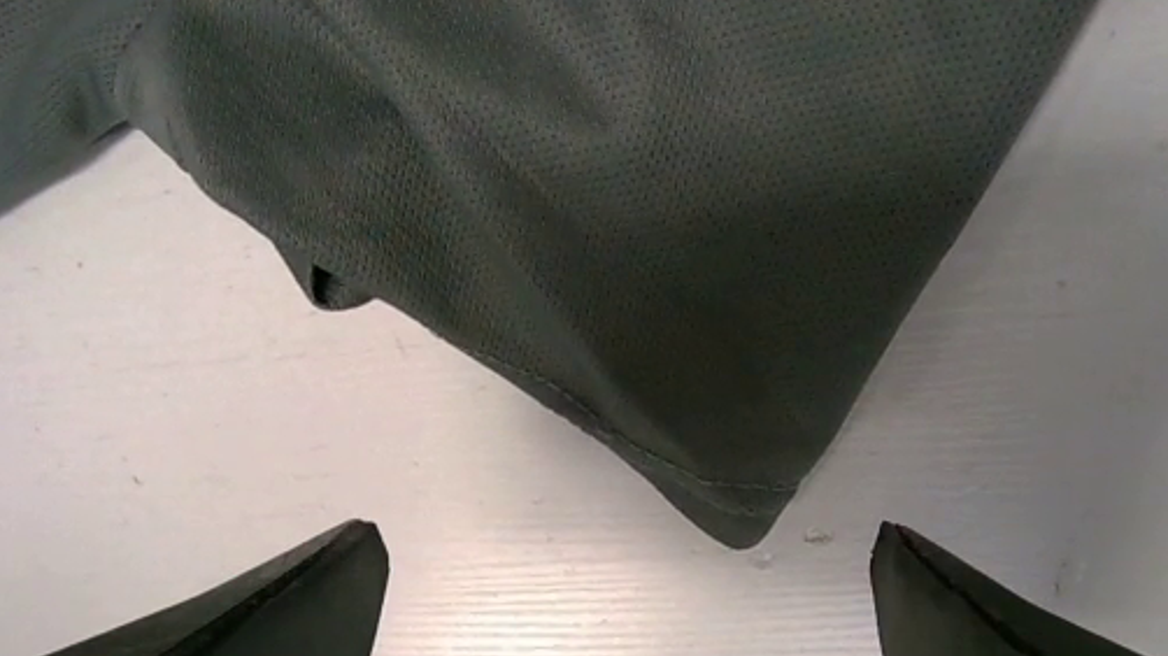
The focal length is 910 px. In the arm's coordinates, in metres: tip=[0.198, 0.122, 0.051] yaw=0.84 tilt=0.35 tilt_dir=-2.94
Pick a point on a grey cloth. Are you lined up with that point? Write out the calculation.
Grey cloth: at (657, 133)
Spot straight below the gripper: (687, 415)
Gap right in the picture ≈ -0.006 m
Gap up in the picture ≈ 0.053 m
Picture right, in the arm's axes = (cos(yaw), sin(yaw)) = (cos(0.84), sin(0.84)) = (0.667, 0.745)
Picture up, in the arm's axes = (-sin(yaw), cos(yaw)) = (-0.745, 0.667)
Move = gap right × picture right + gap up × picture up = -0.006 × (0.667, 0.745) + 0.053 × (-0.745, 0.667) = (-0.043, 0.031) m
Target = tip + move = (0.198, 0.122) + (-0.043, 0.031) = (0.155, 0.153) m
Distance to move = √((-0.043)² + 0.031²) = 0.053 m
Lined up (within 0.02 m)? 0.053 ≥ 0.02, so no
